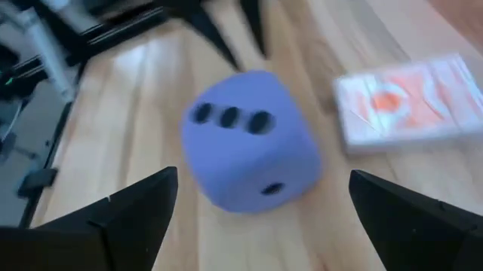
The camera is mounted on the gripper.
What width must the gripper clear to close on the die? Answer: Probably around 7.5 centimeters.
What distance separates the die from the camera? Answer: 14.2 centimeters from the camera.
